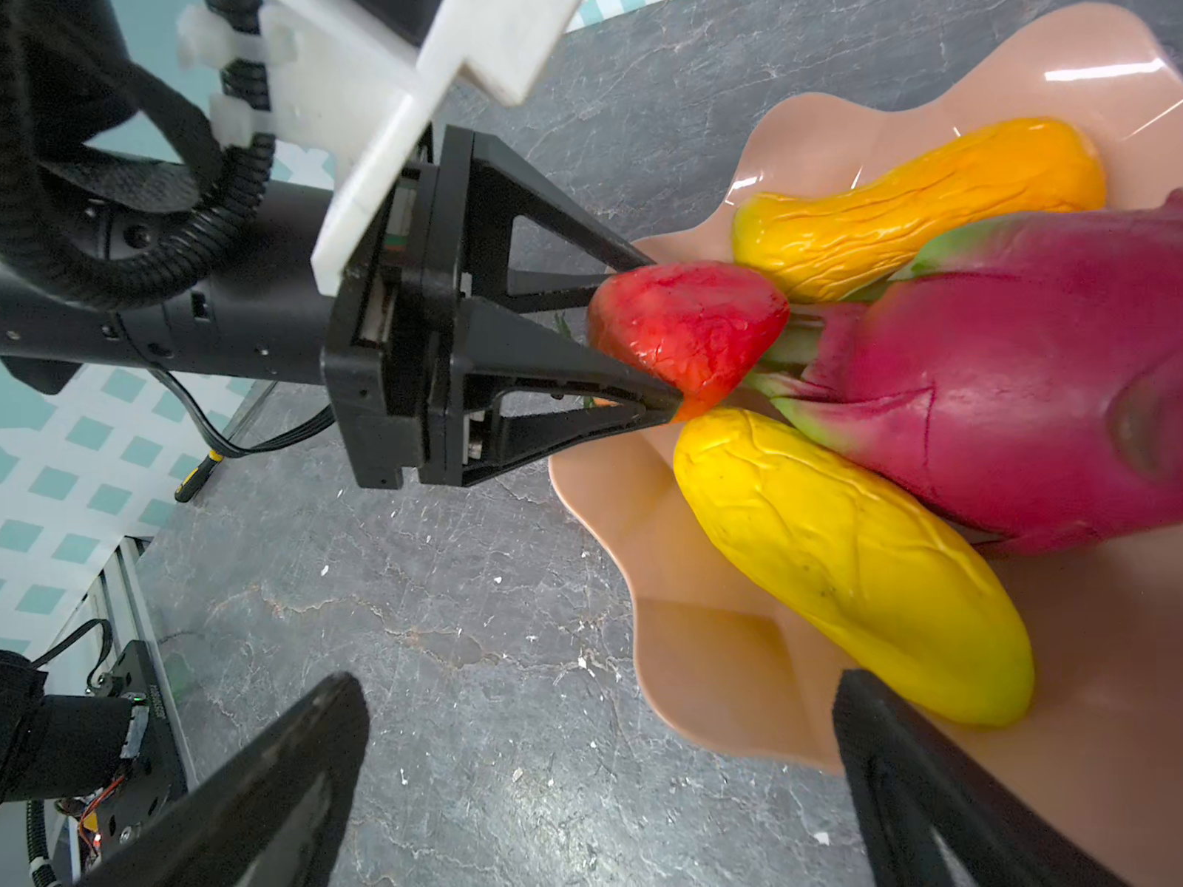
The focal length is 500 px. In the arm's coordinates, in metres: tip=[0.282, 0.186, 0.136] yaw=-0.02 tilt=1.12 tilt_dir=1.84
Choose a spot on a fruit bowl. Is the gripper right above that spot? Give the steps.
Fruit bowl: pixel (1161, 752)
Spot straight below the gripper: (702, 724)
Offset right in the image ≈ 0.095 m
Offset up in the image ≈ -0.007 m
Image right, in the arm's axes = (cos(yaw), sin(yaw)) = (cos(-0.02), sin(-0.02)) = (1.000, -0.020)
Image up, in the arm's axes = (-sin(yaw), cos(yaw)) = (0.020, 1.000)
Move = offset right × image right + offset up × image up = 0.095 × (1.000, -0.020) + (-0.007) × (0.020, 1.000) = (0.095, -0.009) m
Goal = tip + move = (0.282, 0.186) + (0.095, -0.009) = (0.377, 0.177) m
Length of the move = √(0.095² + (-0.009)²) = 0.095 m
Lined up (within 0.02 m)? 0.095 ≥ 0.02, so no
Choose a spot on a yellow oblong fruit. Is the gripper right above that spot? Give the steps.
Yellow oblong fruit: pixel (812, 525)
Spot straight below the gripper: (702, 724)
Offset right in the image ≈ 0.040 m
Offset up in the image ≈ 0.045 m
Image right, in the arm's axes = (cos(yaw), sin(yaw)) = (cos(-0.02), sin(-0.02)) = (1.000, -0.020)
Image up, in the arm's axes = (-sin(yaw), cos(yaw)) = (0.020, 1.000)
Move = offset right × image right + offset up × image up = 0.040 × (1.000, -0.020) + 0.045 × (0.020, 1.000) = (0.041, 0.044) m
Goal = tip + move = (0.282, 0.186) + (0.041, 0.044) = (0.323, 0.230) m
Length of the move = √(0.041² + 0.044²) = 0.060 m
Lined up (within 0.02 m)? 0.060 ≥ 0.02, so no
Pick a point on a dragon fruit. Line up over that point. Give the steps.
Dragon fruit: pixel (1073, 377)
Spot straight below the gripper: (702, 724)
Offset right in the image ≈ 0.103 m
Offset up in the image ≈ 0.059 m
Image right, in the arm's axes = (cos(yaw), sin(yaw)) = (cos(-0.02), sin(-0.02)) = (1.000, -0.020)
Image up, in the arm's axes = (-sin(yaw), cos(yaw)) = (0.020, 1.000)
Move = offset right × image right + offset up × image up = 0.103 × (1.000, -0.020) + 0.059 × (0.020, 1.000) = (0.104, 0.057) m
Goal = tip + move = (0.282, 0.186) + (0.104, 0.057) = (0.386, 0.243) m
Length of the move = √(0.104² + 0.057²) = 0.119 m
Lined up to begin with (within 0.02 m)? 0.119 ≥ 0.02, so no
